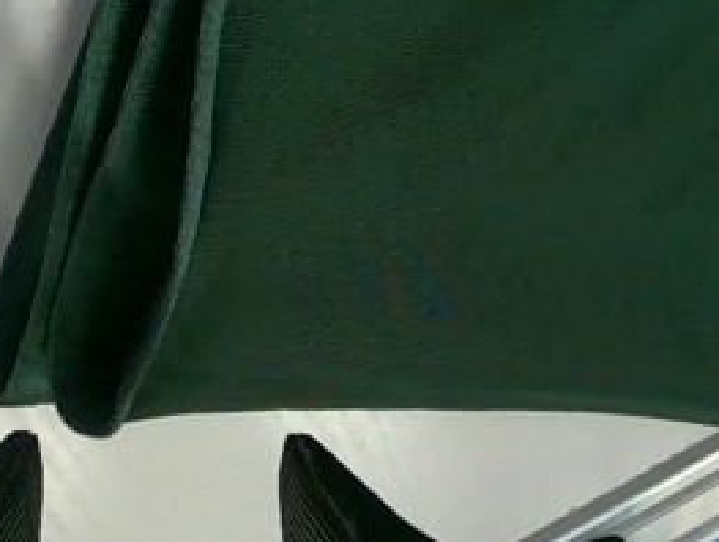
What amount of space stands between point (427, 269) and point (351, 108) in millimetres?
41

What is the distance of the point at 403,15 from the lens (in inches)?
6.43

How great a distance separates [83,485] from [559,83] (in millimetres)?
114

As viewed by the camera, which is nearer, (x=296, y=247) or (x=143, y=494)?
(x=296, y=247)

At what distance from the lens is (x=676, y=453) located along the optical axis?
1.024 feet

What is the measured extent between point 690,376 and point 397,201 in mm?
109

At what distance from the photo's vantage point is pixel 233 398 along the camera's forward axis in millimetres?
189

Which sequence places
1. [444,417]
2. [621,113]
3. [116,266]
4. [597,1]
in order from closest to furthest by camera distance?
1. [116,266]
2. [597,1]
3. [621,113]
4. [444,417]

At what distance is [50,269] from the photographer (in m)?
0.156

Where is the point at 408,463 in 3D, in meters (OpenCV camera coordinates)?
(0.011, 0.045, 0.252)

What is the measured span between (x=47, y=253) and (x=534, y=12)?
0.277 ft

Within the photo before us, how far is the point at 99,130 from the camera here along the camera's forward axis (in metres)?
0.150

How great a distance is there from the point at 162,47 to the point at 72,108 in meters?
0.015

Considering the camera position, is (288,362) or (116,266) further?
(288,362)

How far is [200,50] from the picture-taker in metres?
0.146

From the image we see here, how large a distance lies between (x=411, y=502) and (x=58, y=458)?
0.099 meters

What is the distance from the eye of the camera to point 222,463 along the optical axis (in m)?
0.218

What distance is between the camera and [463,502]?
27.5 cm

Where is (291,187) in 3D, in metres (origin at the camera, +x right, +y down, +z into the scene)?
(-0.011, -0.013, 0.173)

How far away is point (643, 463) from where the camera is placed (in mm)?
306

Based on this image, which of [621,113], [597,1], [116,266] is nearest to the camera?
[116,266]

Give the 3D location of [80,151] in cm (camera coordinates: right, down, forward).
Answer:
(-3.9, -1.7, 14.9)

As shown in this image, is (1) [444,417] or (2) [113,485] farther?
(1) [444,417]
